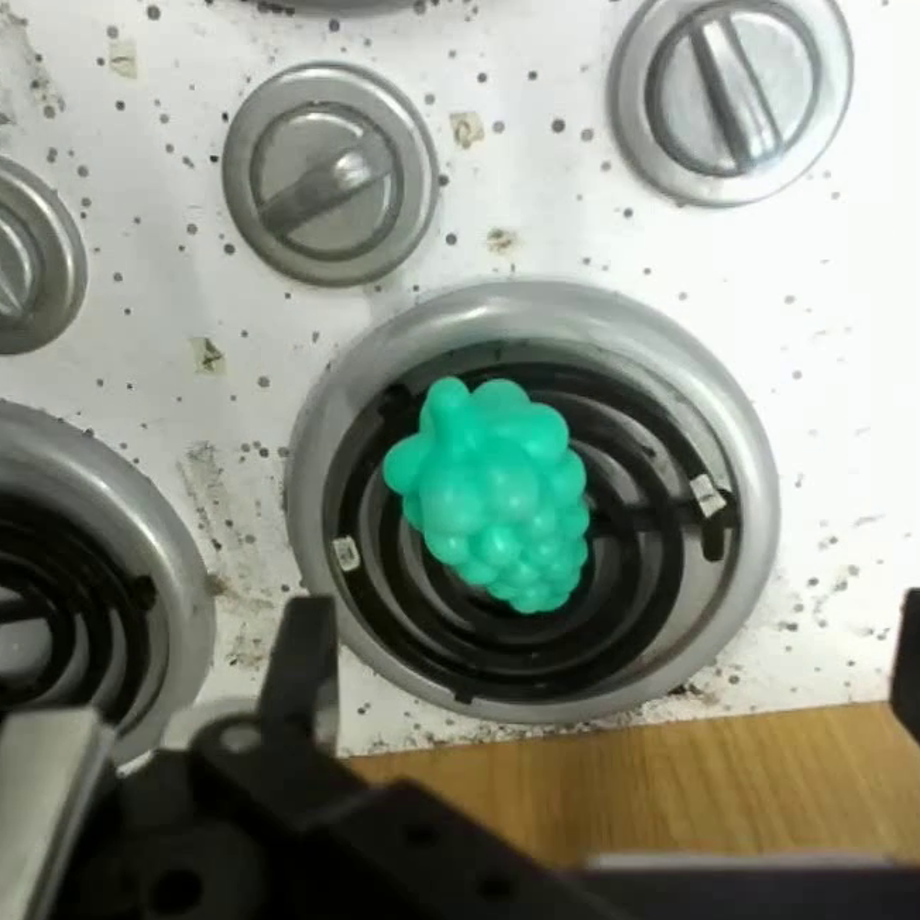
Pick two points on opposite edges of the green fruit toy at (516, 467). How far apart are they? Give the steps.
Real size ≈ 4.4 cm
Edge pixels: (448, 570), (555, 409)
Size in the image = √((555 − 448)² + (570 − 409)²) = 193 px
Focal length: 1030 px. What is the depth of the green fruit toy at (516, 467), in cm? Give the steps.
Depth = focal length × real size ÷ size in the image = 1030 × 4.4 ÷ 193 = 23.5 cm
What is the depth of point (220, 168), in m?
0.258
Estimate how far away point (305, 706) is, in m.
0.120
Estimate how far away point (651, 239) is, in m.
0.255
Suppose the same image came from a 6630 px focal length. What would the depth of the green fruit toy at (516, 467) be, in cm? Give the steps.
Depth = focal length × real size ÷ size in the image = 6630 × 4.4 ÷ 193 = 151.2 cm
